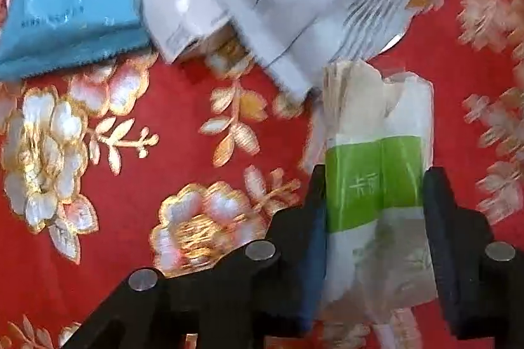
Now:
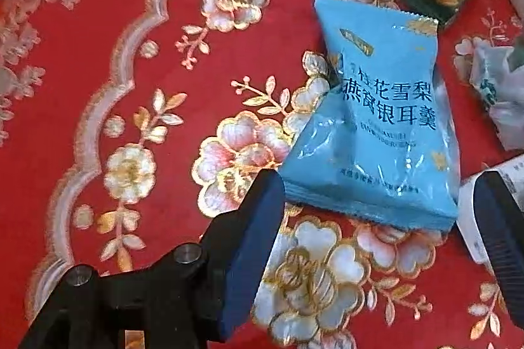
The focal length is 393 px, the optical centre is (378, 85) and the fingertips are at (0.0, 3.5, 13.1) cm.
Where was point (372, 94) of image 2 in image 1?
out of view
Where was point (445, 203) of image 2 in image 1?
[120, 12]
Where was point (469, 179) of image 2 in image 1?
out of view
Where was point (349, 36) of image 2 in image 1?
out of view
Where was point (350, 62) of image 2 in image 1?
out of view
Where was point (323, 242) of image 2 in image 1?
[45, 109]
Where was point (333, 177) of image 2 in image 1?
[16, 36]
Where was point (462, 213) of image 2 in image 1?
[147, 15]
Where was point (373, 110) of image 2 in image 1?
out of view
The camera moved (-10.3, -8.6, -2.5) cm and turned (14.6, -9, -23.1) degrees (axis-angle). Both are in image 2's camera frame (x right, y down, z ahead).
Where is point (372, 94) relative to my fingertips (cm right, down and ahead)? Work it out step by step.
In image 1: out of view, so can't triangulate
Depth ≈ 19.4 cm
Right of the camera = (x - centre x) × depth / focal length = (372 - 378) × 19.4 / 393 = -0.3 cm
Down from the camera = (y - centre y) × depth / focal length = (94 - 85) × 19.4 / 393 = 0.4 cm
From the fingertips = (right, down, depth) - fingertips = (-0.3, 0.4, 19.4) - (0.0, 3.5, 13.1) = (-0.3, -3.1, 6.3) cm
Between the fingers? no
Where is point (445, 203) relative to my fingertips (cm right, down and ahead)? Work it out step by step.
In image 1: (120, 12)
Lens distortion: too large to triangulate
Depth ≈ 18.0 cm
Right of the camera ≈ 3.2 cm
Down from the camera ≈ 5.6 cm
From the fingertips = (right, down, depth) - fingertips = (3.2, 5.6, 18.0) - (0.0, 3.5, 13.1) = (3.2, 2.1, 4.9) cm
Between the fingers? no
